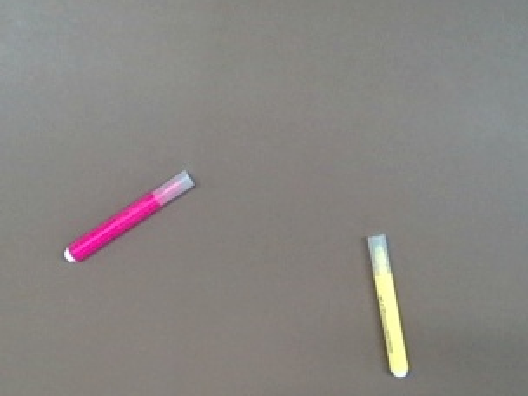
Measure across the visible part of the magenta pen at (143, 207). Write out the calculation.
True size ≈ 13.4 cm
Opposite edges: (66, 259), (190, 177)
Size in pixels = √((190 − 66)² + (259 − 177)²) = 149 px
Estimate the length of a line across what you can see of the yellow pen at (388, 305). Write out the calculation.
True size ≈ 13.1 cm
Opposite edges: (376, 237), (401, 377)
Size in pixels = √((401 − 376)² + (377 − 237)²) = 142 px
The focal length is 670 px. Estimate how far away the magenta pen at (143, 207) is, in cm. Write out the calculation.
Depth = focal length × true size ÷ size in pixels = 670 × 13.4 ÷ 149 = 60.3 cm
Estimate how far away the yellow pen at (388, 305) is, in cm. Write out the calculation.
Depth = focal length × true size ÷ size in pixels = 670 × 13.1 ÷ 142 = 61.8 cm
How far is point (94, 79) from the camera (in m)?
0.59
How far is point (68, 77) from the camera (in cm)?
59.1
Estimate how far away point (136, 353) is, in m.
0.63
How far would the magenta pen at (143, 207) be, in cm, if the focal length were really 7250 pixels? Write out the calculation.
Depth = focal length × true size ÷ size in pixels = 7250 × 13.4 ÷ 149 = 652.0 cm
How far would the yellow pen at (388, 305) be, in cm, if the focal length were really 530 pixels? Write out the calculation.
Depth = focal length × true size ÷ size in pixels = 530 × 13.1 ÷ 142 = 48.9 cm
